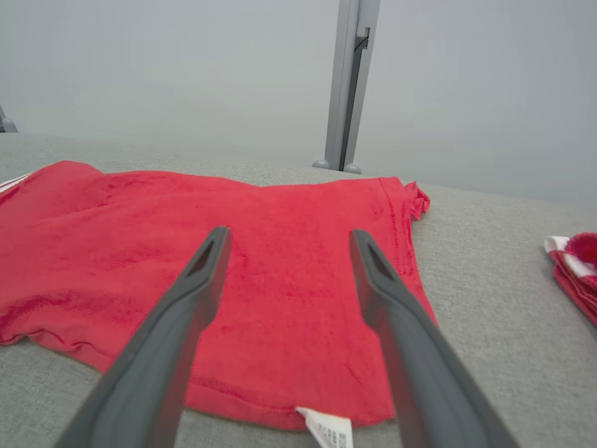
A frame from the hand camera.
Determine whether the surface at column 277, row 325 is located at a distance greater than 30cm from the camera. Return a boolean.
False
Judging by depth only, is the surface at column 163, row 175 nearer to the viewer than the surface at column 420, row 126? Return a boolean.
True
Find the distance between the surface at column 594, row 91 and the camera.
About 47.4cm
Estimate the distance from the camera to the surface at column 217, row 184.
About 26.3cm
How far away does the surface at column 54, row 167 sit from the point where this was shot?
About 27.6cm
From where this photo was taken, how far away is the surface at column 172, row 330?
About 6.7cm
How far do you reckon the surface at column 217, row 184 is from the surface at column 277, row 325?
About 14.4cm
